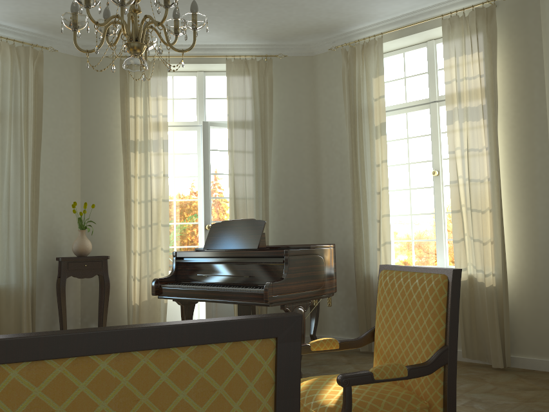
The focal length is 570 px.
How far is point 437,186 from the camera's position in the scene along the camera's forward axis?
615cm

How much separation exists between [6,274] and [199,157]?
2542 mm

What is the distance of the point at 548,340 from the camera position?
5.08 metres

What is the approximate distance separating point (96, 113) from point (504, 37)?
4590 mm

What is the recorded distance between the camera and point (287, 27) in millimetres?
6338

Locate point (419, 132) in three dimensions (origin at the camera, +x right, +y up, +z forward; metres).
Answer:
(1.63, 0.82, 6.35)

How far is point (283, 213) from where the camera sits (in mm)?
6870

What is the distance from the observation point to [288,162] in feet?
22.7

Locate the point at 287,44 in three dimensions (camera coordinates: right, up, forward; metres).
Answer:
(0.16, 1.95, 6.89)

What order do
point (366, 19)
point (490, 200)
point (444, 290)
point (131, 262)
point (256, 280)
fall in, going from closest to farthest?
point (444, 290) < point (256, 280) < point (490, 200) < point (366, 19) < point (131, 262)

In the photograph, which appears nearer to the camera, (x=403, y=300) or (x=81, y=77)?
(x=403, y=300)

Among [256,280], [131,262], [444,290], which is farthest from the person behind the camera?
[131,262]

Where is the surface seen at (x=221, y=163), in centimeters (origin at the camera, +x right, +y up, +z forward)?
(-65, 52, 699)

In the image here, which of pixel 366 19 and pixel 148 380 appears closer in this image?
pixel 148 380

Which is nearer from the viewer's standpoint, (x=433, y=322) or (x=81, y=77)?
(x=433, y=322)

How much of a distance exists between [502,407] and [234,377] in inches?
142

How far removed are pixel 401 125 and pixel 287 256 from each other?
8.80ft

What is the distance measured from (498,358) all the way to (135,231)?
160 inches

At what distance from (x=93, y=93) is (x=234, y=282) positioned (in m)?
3.28

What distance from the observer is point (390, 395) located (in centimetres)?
243

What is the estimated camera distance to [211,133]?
6.95 metres

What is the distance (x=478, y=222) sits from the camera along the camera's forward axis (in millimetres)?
5353

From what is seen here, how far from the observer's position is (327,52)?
22.5ft
